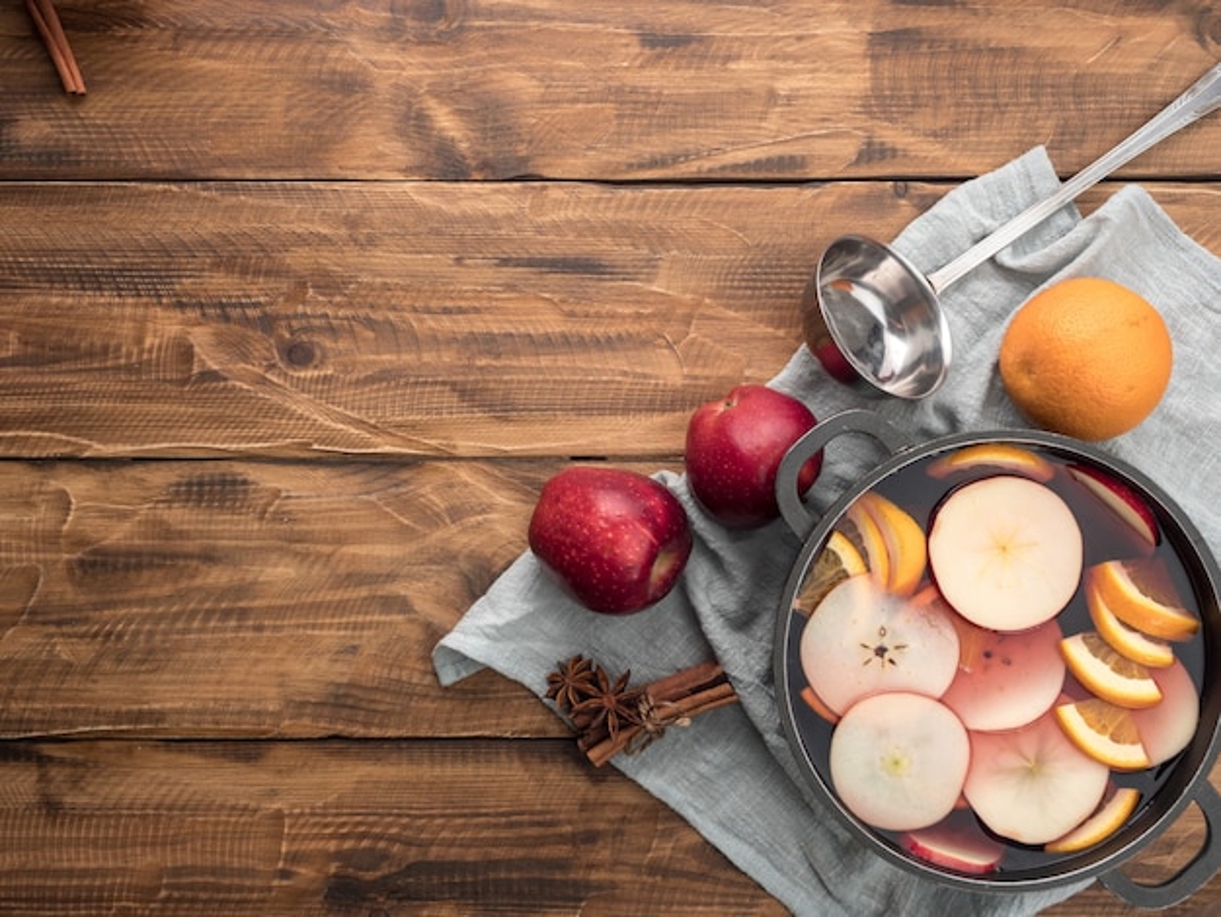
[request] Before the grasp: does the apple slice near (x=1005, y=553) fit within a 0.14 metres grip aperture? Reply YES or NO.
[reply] YES
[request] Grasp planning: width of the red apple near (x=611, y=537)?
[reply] about 0.074 metres
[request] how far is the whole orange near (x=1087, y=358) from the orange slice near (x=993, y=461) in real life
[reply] about 0.071 metres
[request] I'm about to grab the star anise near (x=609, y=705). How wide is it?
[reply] about 0.031 metres
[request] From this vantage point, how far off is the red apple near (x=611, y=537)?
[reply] about 0.819 metres
